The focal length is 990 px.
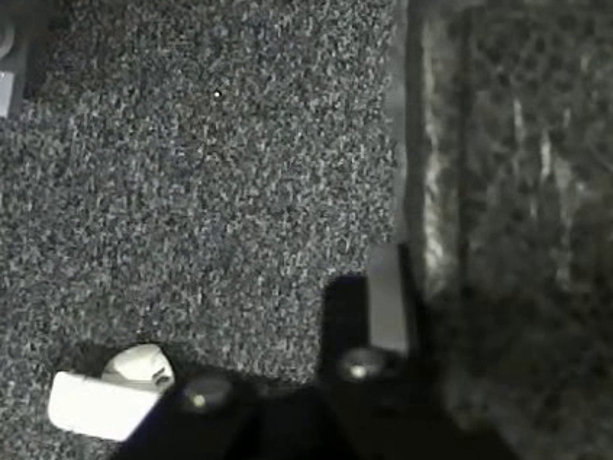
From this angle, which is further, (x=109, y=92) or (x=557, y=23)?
(x=109, y=92)

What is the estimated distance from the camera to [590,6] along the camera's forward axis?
0.13 metres

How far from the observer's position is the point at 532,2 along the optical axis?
0.13 metres

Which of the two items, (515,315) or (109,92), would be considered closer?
(515,315)

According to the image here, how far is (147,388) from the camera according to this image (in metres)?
1.07

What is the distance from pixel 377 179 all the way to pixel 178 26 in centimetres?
27.1

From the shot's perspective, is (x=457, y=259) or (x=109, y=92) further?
(x=109, y=92)

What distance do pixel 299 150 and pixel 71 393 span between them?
0.35m

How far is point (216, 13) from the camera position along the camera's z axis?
1056mm

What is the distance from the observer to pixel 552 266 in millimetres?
140

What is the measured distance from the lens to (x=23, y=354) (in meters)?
1.14

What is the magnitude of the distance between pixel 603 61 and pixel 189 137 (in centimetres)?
96.8

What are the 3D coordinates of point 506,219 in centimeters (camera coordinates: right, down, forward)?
(2.8, -0.1, 13.9)

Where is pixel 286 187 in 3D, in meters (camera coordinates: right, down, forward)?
(-0.021, -0.047, 1.099)

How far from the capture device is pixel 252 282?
1.12m

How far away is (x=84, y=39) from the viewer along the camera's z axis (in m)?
1.06

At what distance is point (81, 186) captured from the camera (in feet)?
3.59

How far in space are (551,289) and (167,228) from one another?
3.231 feet

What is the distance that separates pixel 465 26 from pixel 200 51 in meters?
0.95

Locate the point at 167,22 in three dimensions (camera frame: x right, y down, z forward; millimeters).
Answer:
(-146, -221, 1057)

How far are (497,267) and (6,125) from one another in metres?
1.01
